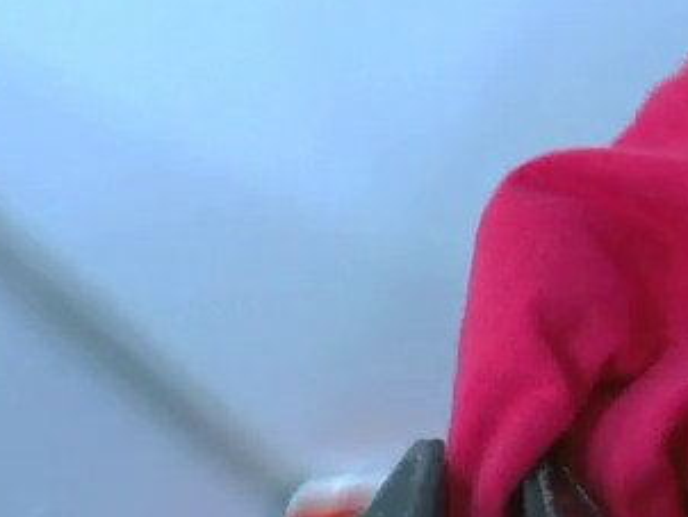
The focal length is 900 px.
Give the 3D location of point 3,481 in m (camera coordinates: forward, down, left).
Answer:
(0.910, 0.219, 0.328)

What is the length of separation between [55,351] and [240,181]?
392 millimetres

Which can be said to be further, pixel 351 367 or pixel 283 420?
pixel 283 420

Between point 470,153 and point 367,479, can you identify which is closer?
point 470,153

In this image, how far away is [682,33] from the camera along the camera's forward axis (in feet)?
1.624

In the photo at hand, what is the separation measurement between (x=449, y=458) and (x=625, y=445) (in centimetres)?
2.5

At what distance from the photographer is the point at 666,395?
123 mm

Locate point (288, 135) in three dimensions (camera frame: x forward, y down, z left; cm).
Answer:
(65.1, -8.5, 3.7)

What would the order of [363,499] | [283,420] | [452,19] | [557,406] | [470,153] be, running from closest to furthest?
1. [557,406]
2. [452,19]
3. [470,153]
4. [283,420]
5. [363,499]

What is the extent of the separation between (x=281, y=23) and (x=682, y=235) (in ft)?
1.593

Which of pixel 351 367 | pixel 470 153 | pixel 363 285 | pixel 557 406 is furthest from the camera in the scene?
pixel 351 367

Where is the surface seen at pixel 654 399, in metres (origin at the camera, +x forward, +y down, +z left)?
(0.123, 0.020, -0.045)

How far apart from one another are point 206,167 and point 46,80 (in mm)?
124

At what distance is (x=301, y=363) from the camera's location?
847 mm

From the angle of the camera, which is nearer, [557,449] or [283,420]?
[557,449]

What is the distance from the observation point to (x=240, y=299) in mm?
805

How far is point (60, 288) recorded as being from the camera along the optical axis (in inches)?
34.74

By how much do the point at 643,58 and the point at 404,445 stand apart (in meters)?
0.504

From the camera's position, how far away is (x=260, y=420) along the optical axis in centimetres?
94.3

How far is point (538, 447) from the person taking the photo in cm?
11.7

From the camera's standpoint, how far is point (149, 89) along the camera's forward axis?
0.667 meters

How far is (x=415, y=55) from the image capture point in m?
0.569

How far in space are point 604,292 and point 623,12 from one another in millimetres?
415
